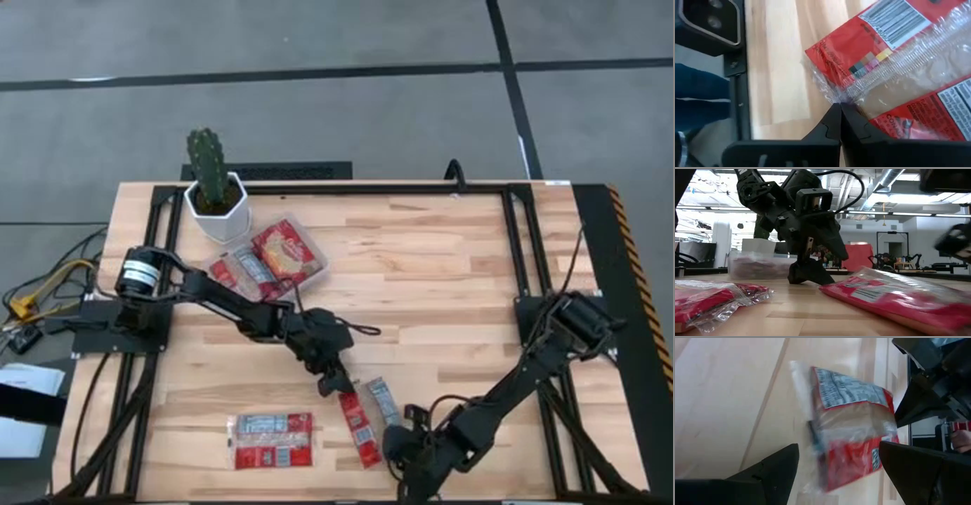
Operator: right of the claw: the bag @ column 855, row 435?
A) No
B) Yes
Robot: B)
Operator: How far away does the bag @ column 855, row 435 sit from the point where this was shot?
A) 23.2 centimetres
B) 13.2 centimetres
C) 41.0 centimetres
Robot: B)
